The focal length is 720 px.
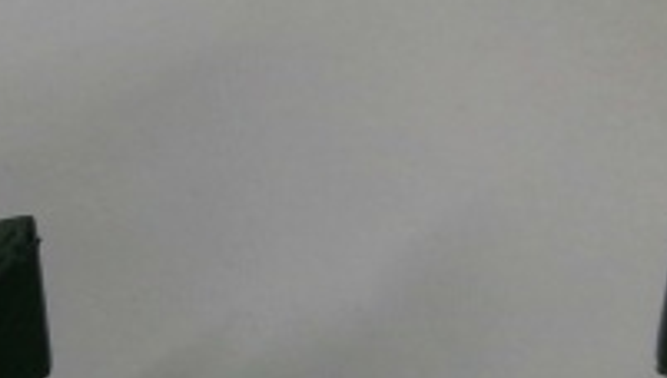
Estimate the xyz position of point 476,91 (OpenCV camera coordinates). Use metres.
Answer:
(0.035, -0.024, 0.182)

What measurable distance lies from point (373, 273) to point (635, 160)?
7.3 centimetres

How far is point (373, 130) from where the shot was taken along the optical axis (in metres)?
0.171

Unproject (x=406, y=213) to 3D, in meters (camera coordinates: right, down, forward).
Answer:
(0.015, 0.006, 0.159)

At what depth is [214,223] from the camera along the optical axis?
0.150m

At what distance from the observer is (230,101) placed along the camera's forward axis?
6.70 inches

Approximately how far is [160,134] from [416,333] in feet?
0.235

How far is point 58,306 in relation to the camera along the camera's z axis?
0.442ft

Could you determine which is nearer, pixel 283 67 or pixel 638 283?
pixel 638 283

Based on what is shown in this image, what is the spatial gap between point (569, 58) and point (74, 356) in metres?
0.143

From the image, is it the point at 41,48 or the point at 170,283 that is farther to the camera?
the point at 41,48

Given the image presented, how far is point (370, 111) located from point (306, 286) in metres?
0.050

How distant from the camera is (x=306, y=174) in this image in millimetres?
161

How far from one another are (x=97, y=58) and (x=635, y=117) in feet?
0.437

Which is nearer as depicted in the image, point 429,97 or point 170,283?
point 170,283

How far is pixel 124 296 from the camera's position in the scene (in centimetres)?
13.8

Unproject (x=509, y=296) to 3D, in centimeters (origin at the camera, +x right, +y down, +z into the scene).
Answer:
(3.6, 2.2, 15.0)

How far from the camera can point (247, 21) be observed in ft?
0.613

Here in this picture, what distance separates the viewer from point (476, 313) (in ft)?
0.481

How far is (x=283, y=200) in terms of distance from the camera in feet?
0.512
